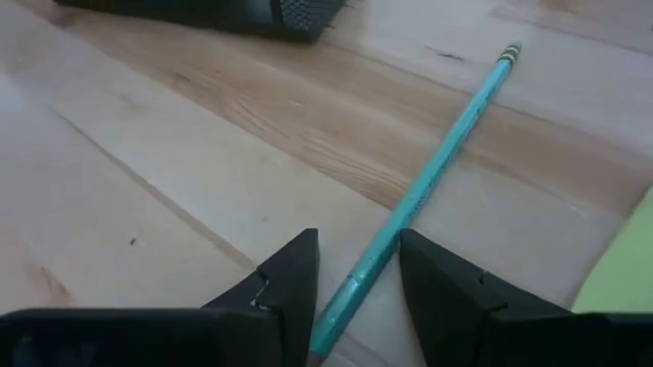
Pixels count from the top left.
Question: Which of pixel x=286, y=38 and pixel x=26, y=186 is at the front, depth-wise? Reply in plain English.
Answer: Looks like pixel x=26, y=186.

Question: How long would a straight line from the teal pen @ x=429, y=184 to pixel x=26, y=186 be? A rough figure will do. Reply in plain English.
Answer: About 15 centimeters.

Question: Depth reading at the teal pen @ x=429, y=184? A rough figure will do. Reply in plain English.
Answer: It's roughly 11 centimeters from the lens.

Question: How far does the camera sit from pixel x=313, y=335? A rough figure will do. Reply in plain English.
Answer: Looks like 9 centimeters.

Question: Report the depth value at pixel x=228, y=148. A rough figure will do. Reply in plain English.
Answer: Looks like 13 centimeters.

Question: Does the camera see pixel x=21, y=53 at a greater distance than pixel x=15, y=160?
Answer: yep

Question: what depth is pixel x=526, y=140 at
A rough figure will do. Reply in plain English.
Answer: 13 centimeters or so.

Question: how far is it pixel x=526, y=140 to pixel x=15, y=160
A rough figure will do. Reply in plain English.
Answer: ~20 centimeters

